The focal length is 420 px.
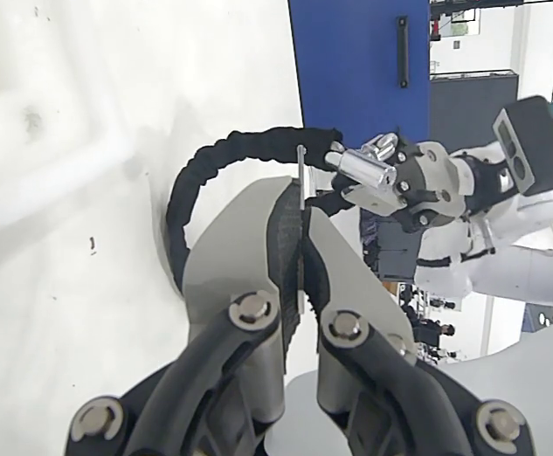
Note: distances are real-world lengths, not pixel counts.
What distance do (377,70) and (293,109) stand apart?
0.886 ft

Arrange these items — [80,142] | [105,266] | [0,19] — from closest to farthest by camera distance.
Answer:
[0,19]
[80,142]
[105,266]

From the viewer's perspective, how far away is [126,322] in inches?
12.57

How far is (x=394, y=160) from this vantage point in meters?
0.353

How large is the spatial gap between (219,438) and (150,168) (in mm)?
288

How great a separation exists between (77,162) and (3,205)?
0.045m

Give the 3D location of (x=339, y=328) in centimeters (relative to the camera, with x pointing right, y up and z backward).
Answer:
(1.3, -2.1, -8.7)

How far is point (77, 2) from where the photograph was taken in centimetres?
21.0

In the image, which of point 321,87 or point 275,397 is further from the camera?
point 321,87

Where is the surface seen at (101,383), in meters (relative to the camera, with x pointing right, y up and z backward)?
(-0.121, -0.107, -0.296)

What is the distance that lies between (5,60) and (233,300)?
170 millimetres

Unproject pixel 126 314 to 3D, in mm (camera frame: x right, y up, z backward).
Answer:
(-112, -64, -319)

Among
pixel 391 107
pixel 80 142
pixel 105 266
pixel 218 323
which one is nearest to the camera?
pixel 218 323

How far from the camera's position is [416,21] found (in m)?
0.786

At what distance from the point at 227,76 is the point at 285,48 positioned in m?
0.221

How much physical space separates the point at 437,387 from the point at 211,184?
0.379 m

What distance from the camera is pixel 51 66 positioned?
20.6 cm

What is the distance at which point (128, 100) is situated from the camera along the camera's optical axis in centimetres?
31.5

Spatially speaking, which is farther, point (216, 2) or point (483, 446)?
point (216, 2)

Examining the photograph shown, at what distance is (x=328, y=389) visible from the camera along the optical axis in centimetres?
9.4

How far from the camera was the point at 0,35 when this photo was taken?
7.26 inches

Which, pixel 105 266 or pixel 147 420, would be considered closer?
pixel 147 420

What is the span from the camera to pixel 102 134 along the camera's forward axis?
9.19 inches
